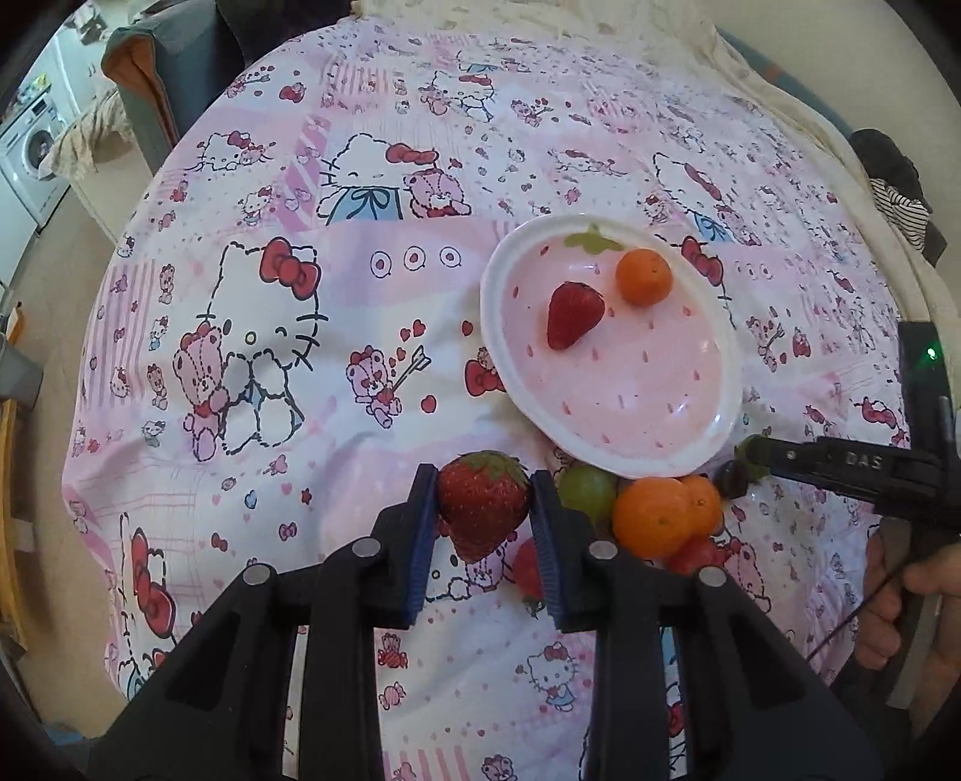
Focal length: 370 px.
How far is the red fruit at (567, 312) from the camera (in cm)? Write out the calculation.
Real size ≈ 4.1 cm
Opposite edges: (546, 330), (596, 290)
Size in pixels = √((596 - 546)² + (330 - 290)²) = 64 px
Depth = focal length × real size / size in pixels = 370 × 4.1 / 64 = 23.7 cm
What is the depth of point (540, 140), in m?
0.314
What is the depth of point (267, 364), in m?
0.185
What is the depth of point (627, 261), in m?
0.244
